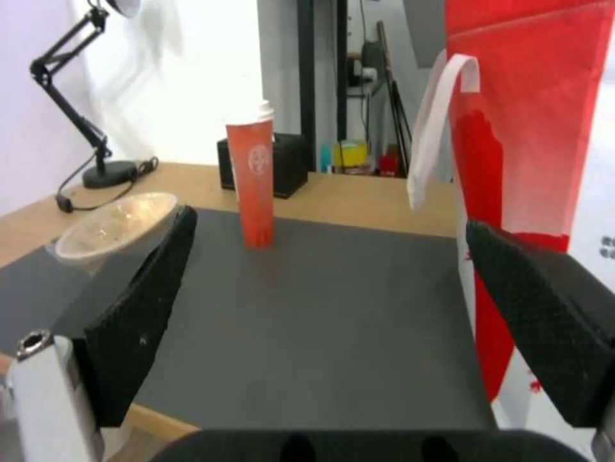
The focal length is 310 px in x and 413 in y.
the takeout bag at pixel (532, 135) depth estimate	21.7 cm
the beige pulp bowl at pixel (112, 225) depth estimate	56.2 cm
the surface at (71, 405) depth estimate	5.6 cm
the red paper cup at pixel (251, 183) depth estimate	52.5 cm
the surface at (542, 219) depth estimate	21.5 cm
the surface at (160, 145) depth estimate	106.9 cm
lens-to-surface at (36, 184) distance	109.6 cm
lens-to-surface at (396, 41) distance	258.2 cm
